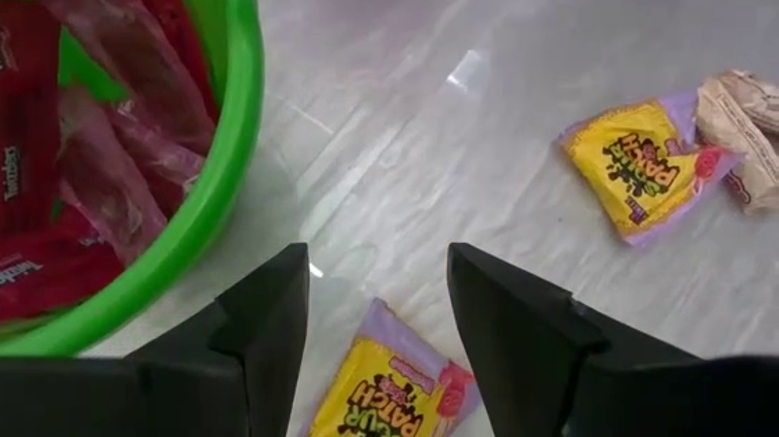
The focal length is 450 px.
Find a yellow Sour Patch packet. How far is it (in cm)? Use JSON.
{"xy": [642, 161], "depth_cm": 25.0}
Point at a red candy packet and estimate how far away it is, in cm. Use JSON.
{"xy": [3, 279], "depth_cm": 16.8}
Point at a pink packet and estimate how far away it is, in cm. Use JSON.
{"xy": [104, 189], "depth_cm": 21.8}
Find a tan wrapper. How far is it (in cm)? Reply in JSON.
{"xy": [728, 128], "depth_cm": 25.1}
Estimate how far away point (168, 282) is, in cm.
11.3
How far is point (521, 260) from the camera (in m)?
0.25
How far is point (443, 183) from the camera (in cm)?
25.6
